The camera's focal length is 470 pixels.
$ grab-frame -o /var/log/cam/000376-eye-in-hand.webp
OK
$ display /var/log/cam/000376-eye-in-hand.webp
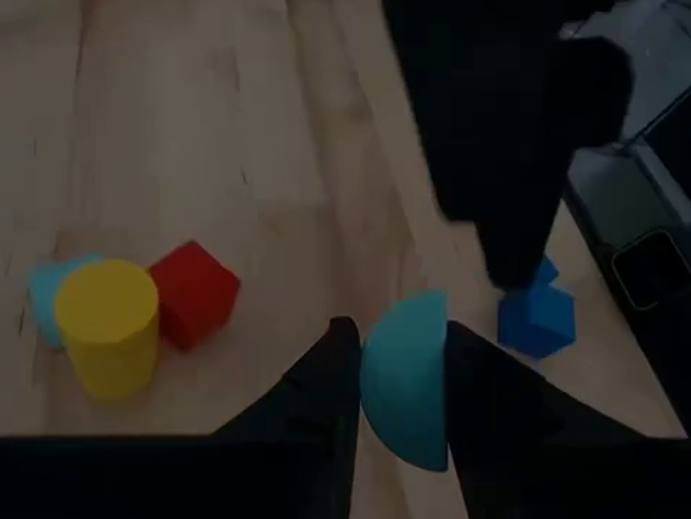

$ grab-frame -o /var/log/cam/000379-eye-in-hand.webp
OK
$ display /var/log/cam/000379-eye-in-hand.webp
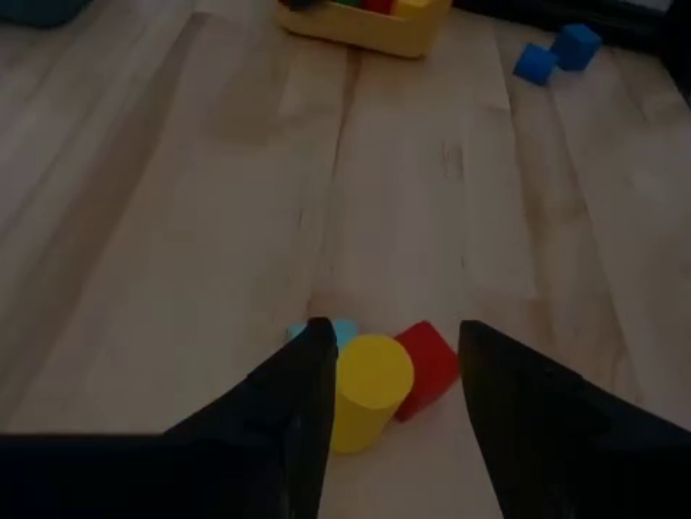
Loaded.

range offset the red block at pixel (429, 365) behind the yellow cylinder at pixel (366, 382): 4.0 cm
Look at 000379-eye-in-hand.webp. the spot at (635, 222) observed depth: 32.6 cm
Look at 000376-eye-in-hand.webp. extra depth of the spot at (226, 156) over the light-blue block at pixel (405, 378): 18.5 cm
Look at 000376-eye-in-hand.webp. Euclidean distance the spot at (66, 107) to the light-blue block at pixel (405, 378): 25.2 cm
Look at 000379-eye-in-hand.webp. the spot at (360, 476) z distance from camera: 19.8 cm
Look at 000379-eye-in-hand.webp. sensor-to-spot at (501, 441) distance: 8.3 cm
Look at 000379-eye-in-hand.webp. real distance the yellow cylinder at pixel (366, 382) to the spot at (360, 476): 6.4 cm
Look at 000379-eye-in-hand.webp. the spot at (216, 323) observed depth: 23.0 cm
